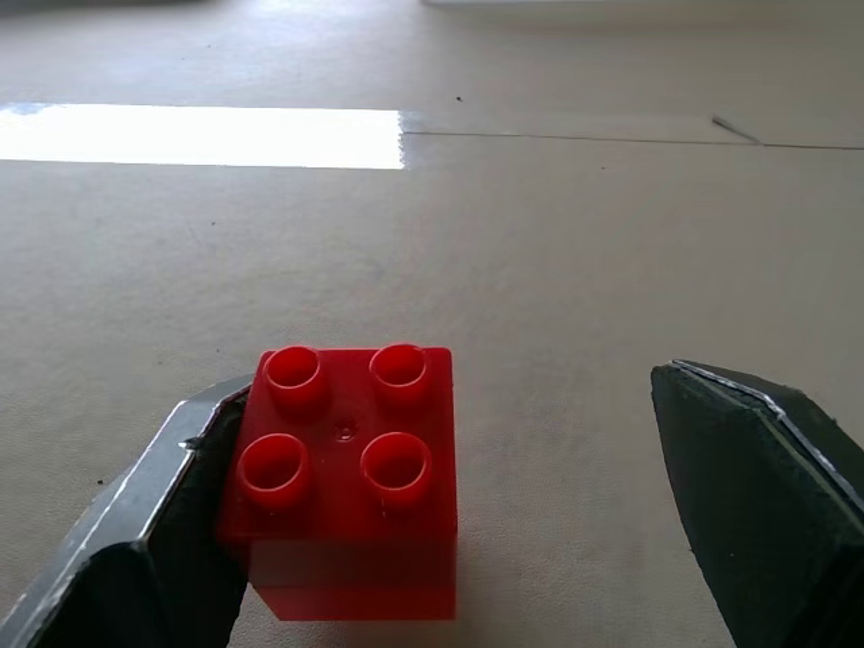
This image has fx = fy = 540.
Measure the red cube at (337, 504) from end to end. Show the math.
True size: about 4.5 cm
Opposite edges: (337, 350), (337, 618)
Apparent size = 618 - 350 = 268 px
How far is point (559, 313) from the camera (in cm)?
15.3
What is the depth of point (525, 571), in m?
0.102
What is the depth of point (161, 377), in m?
0.135
